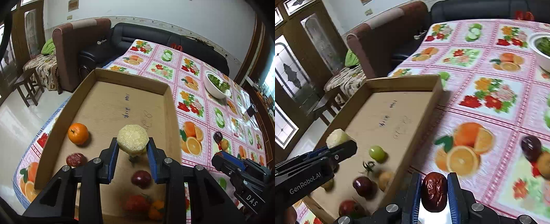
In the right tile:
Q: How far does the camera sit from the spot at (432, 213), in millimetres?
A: It's about 154 mm away.
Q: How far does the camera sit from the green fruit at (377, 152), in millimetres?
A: It's about 229 mm away.
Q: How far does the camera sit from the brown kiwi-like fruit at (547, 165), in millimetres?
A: It's about 119 mm away.
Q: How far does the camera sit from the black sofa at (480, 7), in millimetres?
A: It's about 1104 mm away.
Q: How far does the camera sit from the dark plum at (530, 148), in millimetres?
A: It's about 144 mm away.
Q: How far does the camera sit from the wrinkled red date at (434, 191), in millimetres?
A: It's about 108 mm away.
